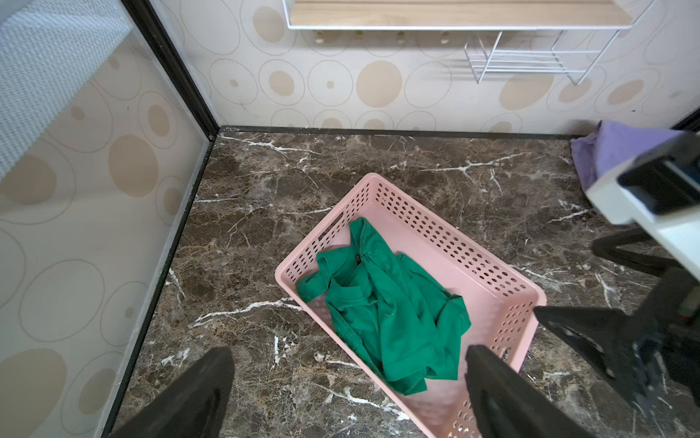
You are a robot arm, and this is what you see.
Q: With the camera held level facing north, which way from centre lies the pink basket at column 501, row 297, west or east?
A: east
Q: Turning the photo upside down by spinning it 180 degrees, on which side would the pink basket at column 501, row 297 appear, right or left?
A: left
